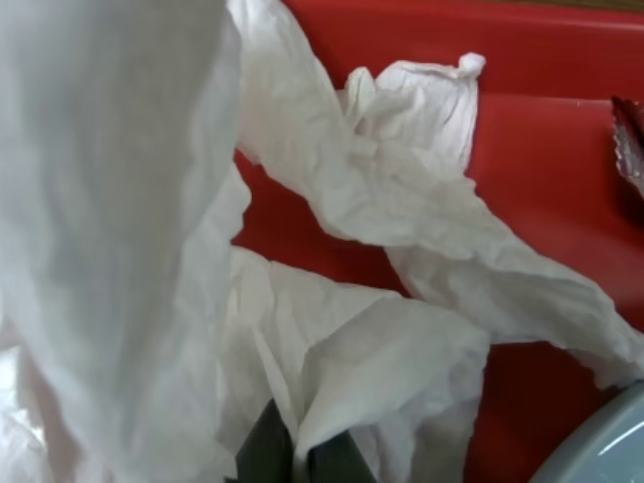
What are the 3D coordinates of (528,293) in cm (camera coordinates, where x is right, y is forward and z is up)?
(4.1, 10.0, -1.0)

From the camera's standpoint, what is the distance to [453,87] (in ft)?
0.372

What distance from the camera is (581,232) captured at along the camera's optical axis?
121 millimetres

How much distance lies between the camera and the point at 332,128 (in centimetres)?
10.2

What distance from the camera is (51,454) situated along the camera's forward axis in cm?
9.7

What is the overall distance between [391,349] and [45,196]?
0.078m

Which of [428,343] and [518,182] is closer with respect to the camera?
[428,343]

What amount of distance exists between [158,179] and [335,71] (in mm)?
47

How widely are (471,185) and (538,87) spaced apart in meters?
0.032

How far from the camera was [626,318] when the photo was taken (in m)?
0.118

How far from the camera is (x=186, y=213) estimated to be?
0.106 m

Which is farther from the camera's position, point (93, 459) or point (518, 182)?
point (518, 182)

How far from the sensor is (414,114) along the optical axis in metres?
0.111

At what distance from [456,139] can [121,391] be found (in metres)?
0.091

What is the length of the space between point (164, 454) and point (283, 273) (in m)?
0.044

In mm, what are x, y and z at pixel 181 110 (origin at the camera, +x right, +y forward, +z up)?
(-30, 106, 28)

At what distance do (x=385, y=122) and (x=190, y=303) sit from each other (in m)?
0.057

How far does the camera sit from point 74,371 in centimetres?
10.1

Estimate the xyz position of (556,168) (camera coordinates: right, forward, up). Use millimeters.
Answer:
(56, 122, 17)

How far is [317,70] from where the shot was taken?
106 millimetres
